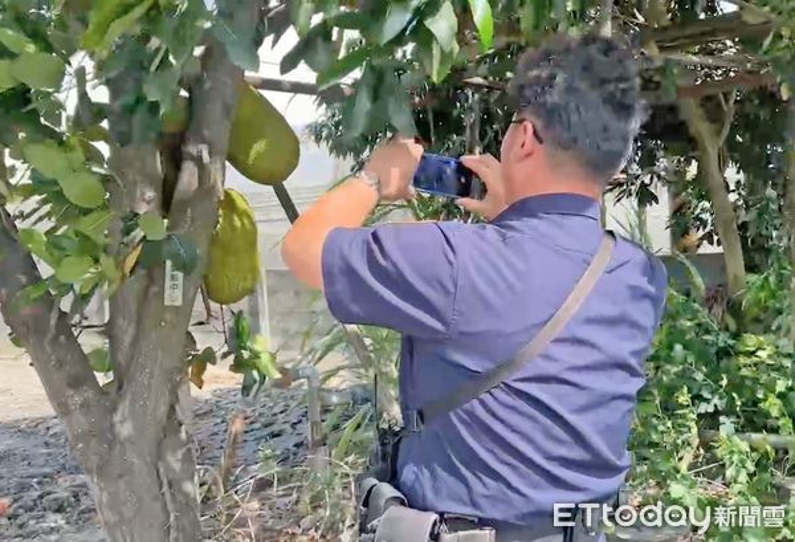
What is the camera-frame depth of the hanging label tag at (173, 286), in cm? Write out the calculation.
Opposite edges: (170, 260), (168, 306)
Physical size parallel to the image plane ≈ 5.3 cm
Size in the image = √((170 - 168)² + (306 - 260)²) = 46 px
Focal length ≈ 990 px
Depth = focal length × physical size / size in the image = 990 × 5.3 / 46 = 114.1 cm
